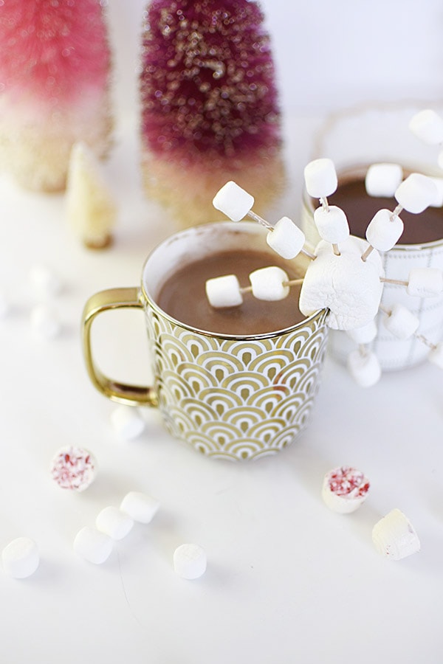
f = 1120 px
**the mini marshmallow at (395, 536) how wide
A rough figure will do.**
~19 millimetres

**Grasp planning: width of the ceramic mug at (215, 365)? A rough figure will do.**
~96 millimetres

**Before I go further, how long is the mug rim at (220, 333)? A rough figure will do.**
~88 millimetres

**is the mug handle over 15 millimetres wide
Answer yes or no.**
yes

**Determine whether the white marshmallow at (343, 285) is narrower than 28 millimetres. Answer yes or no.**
no

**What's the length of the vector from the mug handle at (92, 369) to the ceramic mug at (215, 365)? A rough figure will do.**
~86 millimetres

